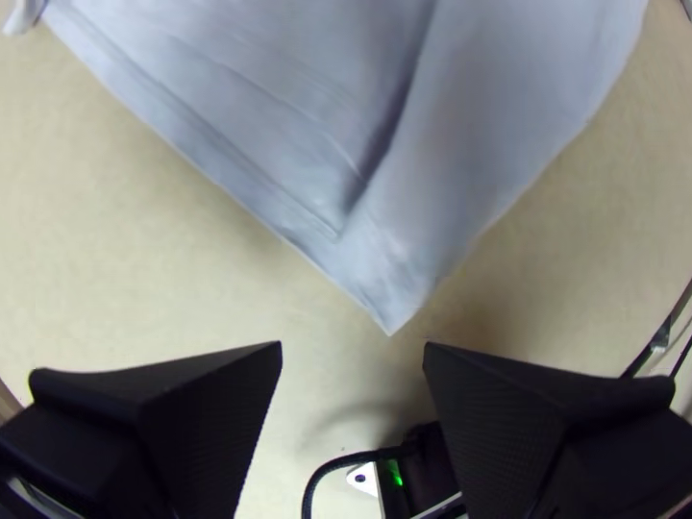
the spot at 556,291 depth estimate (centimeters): 15.6
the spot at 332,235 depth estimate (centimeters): 14.2
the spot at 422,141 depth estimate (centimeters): 13.4
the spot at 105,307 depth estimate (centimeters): 14.4
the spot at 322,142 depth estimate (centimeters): 13.3
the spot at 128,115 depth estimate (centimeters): 12.3
